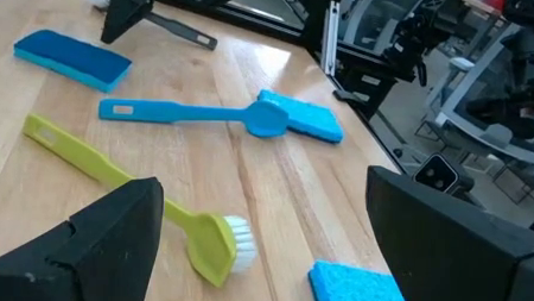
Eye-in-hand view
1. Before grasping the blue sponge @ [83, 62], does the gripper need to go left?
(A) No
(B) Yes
B
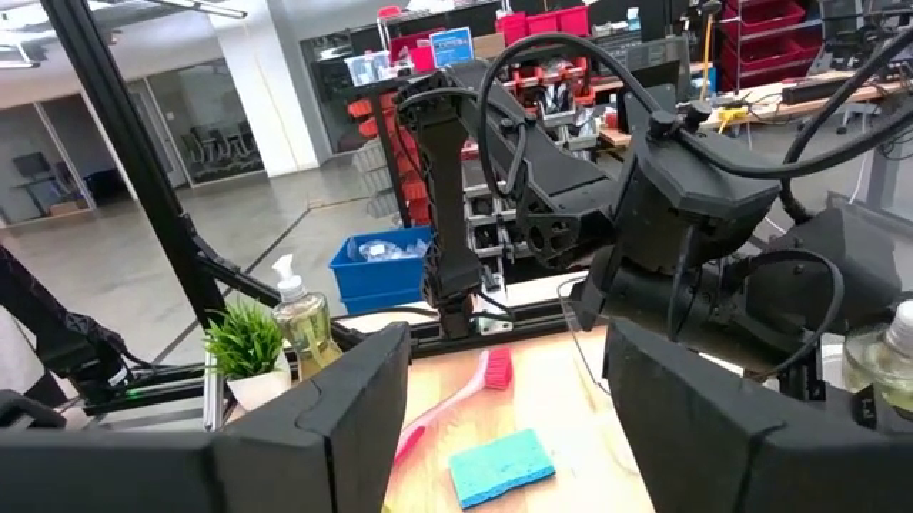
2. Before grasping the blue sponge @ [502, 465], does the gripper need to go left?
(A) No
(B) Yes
A
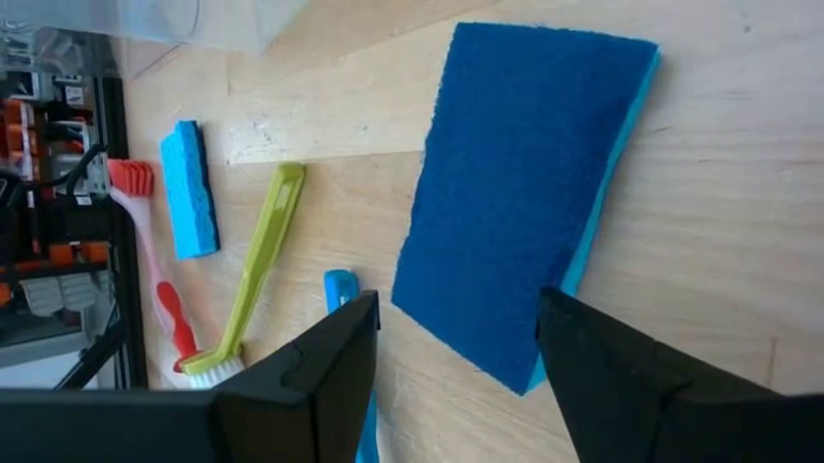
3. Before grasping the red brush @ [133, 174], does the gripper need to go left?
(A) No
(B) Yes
B
